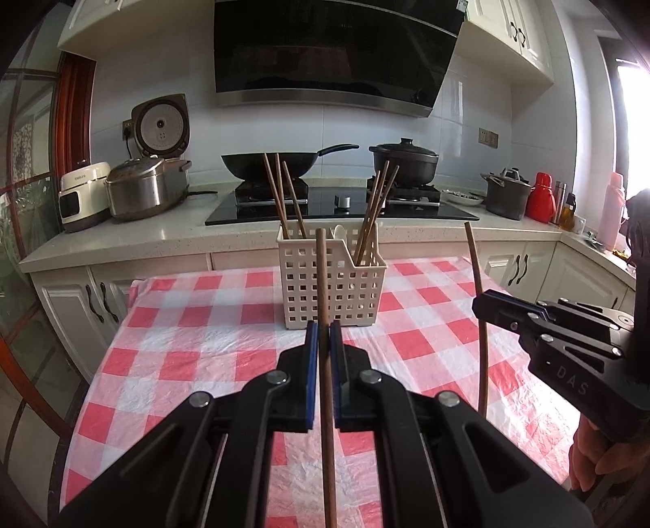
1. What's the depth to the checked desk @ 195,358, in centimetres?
About 30.8 cm.
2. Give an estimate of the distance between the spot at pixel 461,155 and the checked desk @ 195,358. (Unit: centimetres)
About 145.0 cm.
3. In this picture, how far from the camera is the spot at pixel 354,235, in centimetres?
About 39.6 cm.
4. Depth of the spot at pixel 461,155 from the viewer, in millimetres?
About 1127 mm.
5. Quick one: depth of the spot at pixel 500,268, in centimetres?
About 74.4 cm.
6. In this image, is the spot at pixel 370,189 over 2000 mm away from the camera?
No.
